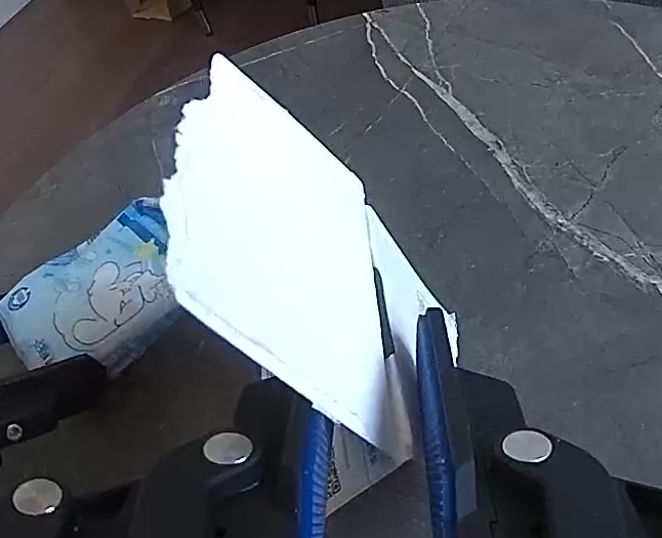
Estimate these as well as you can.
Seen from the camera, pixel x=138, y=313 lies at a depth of 0.191 metres.
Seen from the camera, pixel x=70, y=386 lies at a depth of 0.176 metres.
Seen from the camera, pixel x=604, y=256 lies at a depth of 0.194 metres.
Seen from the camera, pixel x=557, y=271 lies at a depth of 0.196 metres.
